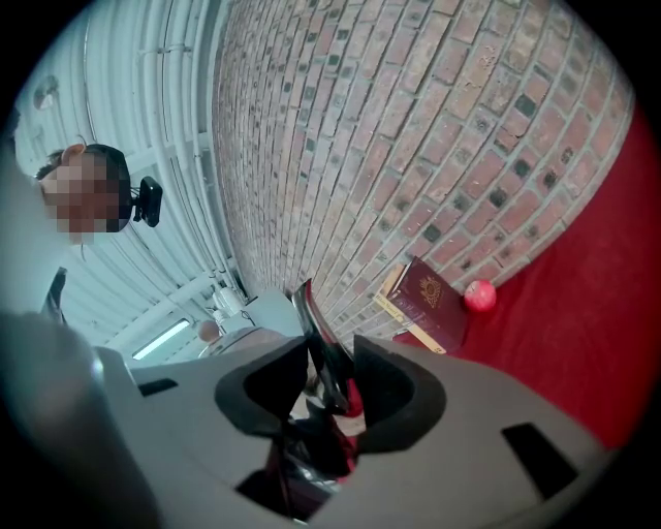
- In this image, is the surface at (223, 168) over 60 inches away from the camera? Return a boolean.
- false
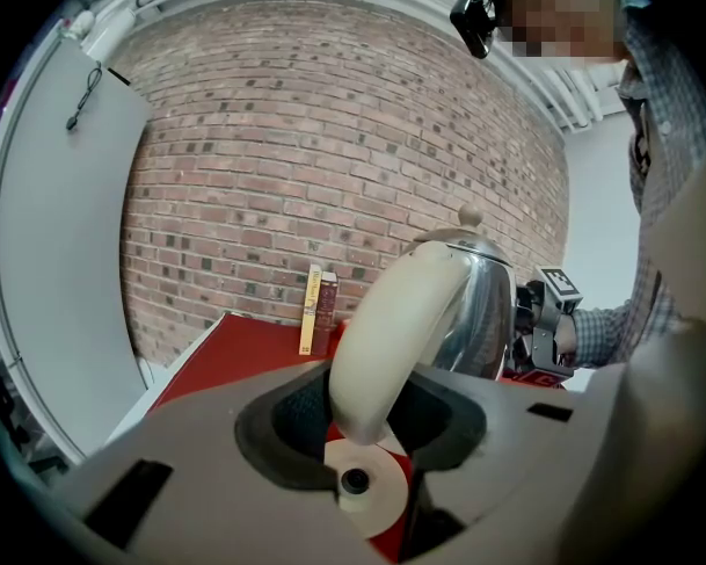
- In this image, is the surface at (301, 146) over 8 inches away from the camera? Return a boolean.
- true
